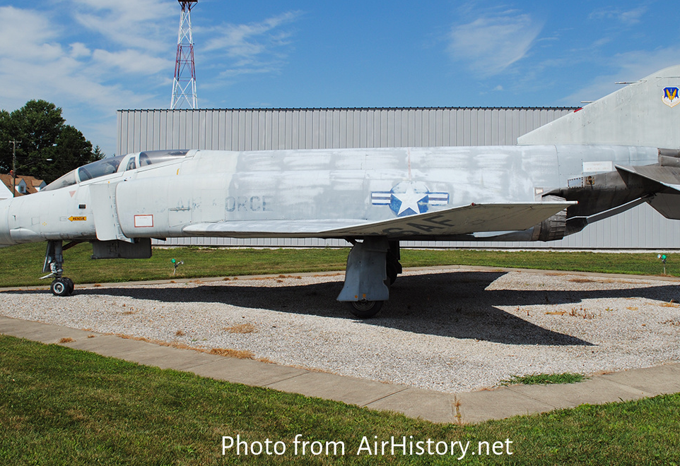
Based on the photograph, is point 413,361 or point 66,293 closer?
point 413,361

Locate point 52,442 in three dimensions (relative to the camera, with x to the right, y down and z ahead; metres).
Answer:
(-2.05, 1.50, 3.76)

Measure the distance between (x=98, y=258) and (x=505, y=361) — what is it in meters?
8.75

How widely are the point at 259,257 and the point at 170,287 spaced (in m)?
8.25

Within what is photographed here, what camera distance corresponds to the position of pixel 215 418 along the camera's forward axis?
424cm

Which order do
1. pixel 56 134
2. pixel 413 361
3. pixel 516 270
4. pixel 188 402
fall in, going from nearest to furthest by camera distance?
1. pixel 188 402
2. pixel 413 361
3. pixel 516 270
4. pixel 56 134

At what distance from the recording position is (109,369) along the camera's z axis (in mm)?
5876

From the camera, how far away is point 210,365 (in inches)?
245

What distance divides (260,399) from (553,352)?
4.16m

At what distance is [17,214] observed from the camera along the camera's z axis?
11.3 meters

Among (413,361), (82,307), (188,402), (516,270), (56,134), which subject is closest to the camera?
(188,402)

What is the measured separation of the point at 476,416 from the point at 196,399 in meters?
2.52

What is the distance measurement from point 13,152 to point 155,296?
77699 mm

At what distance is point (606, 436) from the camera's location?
3.67 meters

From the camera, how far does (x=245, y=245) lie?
86.6ft

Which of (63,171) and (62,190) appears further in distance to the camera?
(63,171)

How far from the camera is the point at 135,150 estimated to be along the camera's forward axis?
26.7m

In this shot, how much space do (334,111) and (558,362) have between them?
21027 millimetres

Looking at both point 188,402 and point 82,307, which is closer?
point 188,402

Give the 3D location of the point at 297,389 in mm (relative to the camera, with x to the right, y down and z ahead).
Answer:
(-423, 1601, 5230)

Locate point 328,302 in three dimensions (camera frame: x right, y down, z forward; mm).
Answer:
(-237, 1493, 10899)

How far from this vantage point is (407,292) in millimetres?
11876

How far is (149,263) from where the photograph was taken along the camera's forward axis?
19690 millimetres
